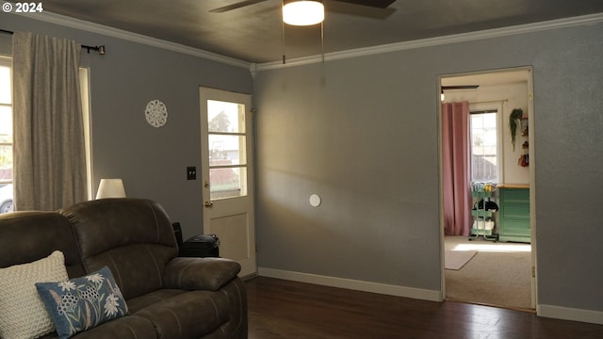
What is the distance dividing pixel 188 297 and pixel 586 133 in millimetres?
3339

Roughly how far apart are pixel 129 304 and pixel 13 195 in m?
1.18

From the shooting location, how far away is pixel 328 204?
16.3 feet

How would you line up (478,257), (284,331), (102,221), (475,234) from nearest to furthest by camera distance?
(102,221) → (284,331) → (478,257) → (475,234)

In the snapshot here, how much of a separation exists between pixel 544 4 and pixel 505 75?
3.41 m

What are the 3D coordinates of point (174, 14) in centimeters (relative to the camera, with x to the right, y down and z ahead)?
(-94, -116, 342)

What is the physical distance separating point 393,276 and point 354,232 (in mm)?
591

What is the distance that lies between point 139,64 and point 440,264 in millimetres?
3334

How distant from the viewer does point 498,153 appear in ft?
24.5

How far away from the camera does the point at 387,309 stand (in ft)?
13.7

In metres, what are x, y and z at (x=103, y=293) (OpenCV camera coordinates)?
(-1.08, 0.68, 2.51)

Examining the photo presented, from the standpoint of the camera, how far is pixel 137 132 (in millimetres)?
4012

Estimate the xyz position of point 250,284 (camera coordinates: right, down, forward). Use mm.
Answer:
(-569, 1279, 5090)

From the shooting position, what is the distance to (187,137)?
14.9ft

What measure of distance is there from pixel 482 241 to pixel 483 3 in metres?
4.72

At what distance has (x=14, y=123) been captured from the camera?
3.10 metres

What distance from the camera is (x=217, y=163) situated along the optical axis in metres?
4.95

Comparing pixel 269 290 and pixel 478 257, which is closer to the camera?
pixel 269 290

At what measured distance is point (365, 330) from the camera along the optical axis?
3.66 m

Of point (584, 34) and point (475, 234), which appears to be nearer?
point (584, 34)

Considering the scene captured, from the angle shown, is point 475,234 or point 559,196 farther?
point 475,234

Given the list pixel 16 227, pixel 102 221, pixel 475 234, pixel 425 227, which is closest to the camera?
pixel 16 227

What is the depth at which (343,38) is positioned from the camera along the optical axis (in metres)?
4.23
